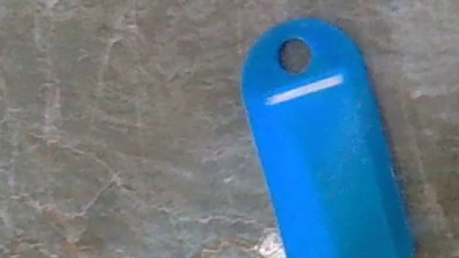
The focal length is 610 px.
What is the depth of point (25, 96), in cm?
12.6
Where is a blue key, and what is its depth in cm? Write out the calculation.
Location: (316, 125)
Opposite edges: (268, 184), (388, 150)
Size in the image = √((388 - 268)² + (184 - 150)²) = 125 px
True size ≈ 2.0 cm
Distance from the camera = focal length · true size / size in the image = 610 · 2.0 / 125 = 9.8 cm
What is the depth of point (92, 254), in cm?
12.2
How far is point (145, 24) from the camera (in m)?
0.115
